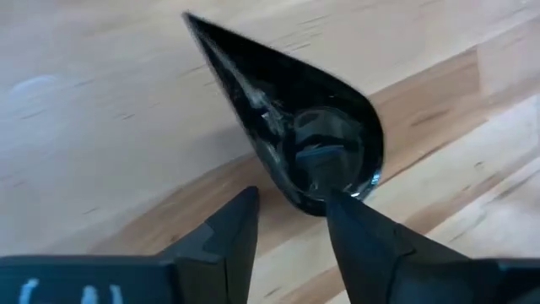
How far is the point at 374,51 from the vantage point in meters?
0.115

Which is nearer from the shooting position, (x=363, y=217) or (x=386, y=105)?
(x=363, y=217)

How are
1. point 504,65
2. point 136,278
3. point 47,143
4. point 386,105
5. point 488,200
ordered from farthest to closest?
point 488,200 → point 504,65 → point 386,105 → point 47,143 → point 136,278

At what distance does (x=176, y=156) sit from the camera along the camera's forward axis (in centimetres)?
9.3

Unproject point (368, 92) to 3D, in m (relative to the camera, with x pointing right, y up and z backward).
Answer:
(0.042, 0.027, -0.117)

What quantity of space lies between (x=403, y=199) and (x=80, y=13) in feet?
0.493

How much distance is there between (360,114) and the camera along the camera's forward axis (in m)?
0.108

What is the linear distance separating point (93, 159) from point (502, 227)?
23.6 centimetres

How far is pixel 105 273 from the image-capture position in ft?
0.111

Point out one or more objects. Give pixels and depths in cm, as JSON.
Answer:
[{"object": "black teardrop mini plate", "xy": [287, 119], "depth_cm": 9.9}]

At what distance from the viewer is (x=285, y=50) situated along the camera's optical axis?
100mm

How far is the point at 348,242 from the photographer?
83 mm

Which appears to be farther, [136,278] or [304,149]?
[304,149]

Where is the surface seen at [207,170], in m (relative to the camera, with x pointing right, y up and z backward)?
(-0.023, -0.006, -0.098)

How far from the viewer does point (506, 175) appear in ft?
0.558

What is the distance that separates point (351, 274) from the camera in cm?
8.2

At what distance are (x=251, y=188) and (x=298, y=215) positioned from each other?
27mm

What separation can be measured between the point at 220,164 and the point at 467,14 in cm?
13.7
